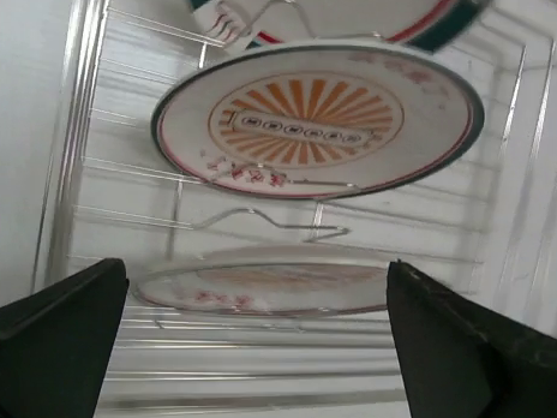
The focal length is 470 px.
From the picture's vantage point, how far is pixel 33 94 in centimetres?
28.8

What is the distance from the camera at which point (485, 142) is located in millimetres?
445

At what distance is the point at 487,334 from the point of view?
0.283 feet

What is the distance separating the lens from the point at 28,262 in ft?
0.967

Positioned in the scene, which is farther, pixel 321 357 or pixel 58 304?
pixel 321 357

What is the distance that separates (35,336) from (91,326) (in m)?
0.029

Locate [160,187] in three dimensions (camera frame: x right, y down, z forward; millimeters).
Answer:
(-82, -14, 325)

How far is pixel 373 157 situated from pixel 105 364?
0.712 ft

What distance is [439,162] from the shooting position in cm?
29.9

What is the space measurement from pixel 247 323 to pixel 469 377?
285 millimetres

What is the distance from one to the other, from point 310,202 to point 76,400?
0.277 meters

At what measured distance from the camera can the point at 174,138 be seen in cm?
26.1

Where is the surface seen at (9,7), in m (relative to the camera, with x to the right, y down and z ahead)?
(-0.162, -0.121, 0.280)

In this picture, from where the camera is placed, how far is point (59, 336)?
0.340 feet

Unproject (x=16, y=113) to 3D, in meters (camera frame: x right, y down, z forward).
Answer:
(-0.161, -0.059, 0.285)

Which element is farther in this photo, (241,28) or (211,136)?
(241,28)

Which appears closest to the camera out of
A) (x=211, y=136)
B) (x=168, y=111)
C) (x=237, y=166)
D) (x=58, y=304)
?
(x=58, y=304)

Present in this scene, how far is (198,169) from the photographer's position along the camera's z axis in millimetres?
300

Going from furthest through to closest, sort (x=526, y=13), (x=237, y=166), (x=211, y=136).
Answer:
(x=526, y=13) > (x=237, y=166) > (x=211, y=136)

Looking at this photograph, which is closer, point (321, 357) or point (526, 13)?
point (321, 357)

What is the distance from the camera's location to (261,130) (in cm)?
26.3

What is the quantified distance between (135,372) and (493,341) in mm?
297
